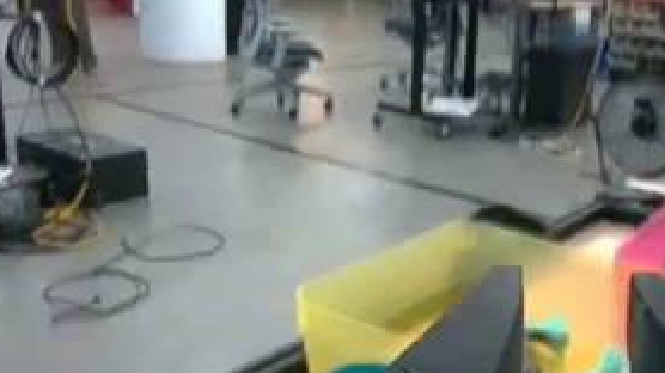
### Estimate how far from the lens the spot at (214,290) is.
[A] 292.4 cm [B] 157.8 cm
A

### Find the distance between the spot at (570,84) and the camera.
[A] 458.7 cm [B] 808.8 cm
A

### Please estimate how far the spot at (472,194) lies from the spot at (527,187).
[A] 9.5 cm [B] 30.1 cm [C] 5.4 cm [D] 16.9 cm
B

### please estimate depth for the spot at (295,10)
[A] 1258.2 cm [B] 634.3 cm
B

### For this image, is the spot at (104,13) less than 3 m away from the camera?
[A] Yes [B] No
B

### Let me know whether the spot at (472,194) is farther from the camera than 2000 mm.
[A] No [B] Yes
B

